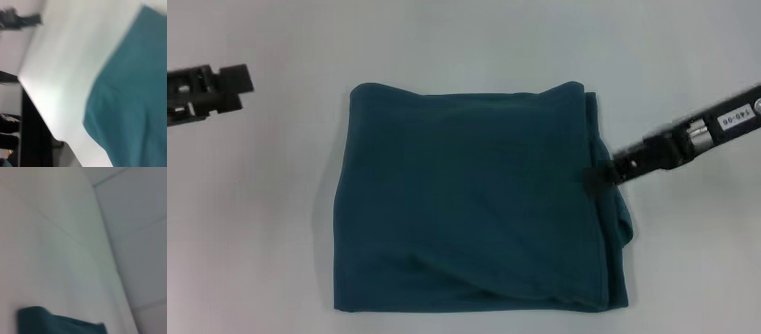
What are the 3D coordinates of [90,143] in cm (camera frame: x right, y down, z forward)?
(1.4, 12.0, 42.3)

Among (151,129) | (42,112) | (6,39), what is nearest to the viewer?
(151,129)

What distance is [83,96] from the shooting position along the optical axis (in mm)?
491

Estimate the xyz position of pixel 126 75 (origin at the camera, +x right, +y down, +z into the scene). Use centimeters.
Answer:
(8.0, -1.5, 38.8)

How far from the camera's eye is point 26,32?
892 millimetres

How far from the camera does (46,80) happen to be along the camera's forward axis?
68.0 centimetres

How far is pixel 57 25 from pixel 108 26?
0.967ft

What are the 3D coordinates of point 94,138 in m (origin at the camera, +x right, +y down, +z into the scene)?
(0.021, 0.106, 0.405)

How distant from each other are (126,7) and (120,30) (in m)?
0.06

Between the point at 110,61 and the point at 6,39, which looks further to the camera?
the point at 6,39

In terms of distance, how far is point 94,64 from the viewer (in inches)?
19.30

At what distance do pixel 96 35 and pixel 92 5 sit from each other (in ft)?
0.37

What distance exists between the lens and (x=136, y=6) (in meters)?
0.43

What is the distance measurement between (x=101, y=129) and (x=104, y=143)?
0.097 feet

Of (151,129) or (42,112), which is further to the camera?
(42,112)

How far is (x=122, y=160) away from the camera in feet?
1.07

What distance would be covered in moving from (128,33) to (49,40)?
15.74 inches

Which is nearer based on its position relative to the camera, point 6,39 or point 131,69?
point 131,69

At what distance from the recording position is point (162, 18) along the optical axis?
0.35m

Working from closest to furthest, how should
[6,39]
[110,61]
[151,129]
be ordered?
[151,129] < [110,61] < [6,39]

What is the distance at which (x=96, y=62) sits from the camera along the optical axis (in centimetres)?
48.4

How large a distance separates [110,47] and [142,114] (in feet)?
0.60

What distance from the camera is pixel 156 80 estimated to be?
33.6 cm
